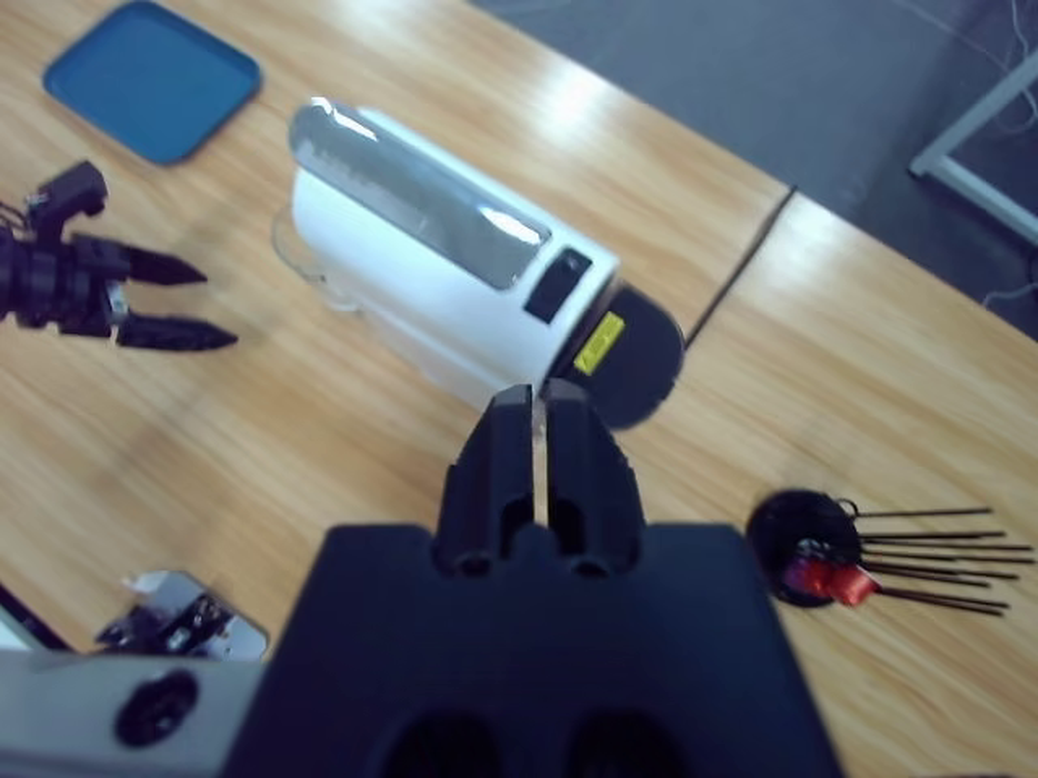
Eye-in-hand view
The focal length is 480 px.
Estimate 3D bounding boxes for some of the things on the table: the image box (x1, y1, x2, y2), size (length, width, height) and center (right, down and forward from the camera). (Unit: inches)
1. white cylindrical appliance: [289, 99, 624, 407], [8.7, 3.7, 8.7], [-1.8, -2.3, 15.1] in

